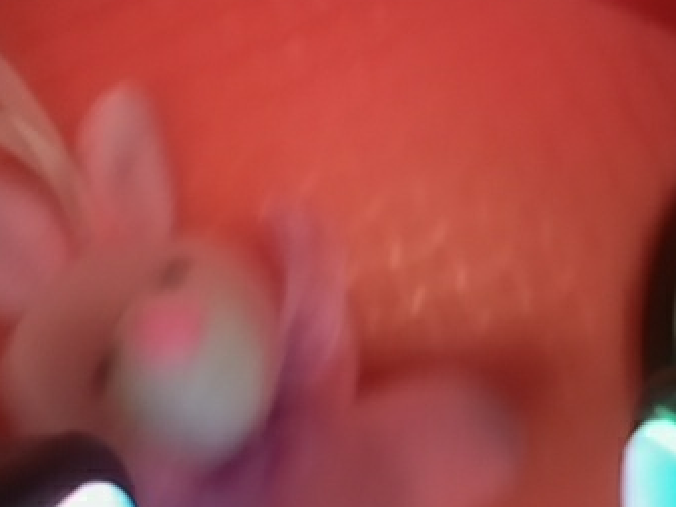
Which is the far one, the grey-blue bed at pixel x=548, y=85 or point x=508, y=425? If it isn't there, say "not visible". not visible
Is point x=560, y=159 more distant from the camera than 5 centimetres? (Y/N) Y
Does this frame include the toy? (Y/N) Y
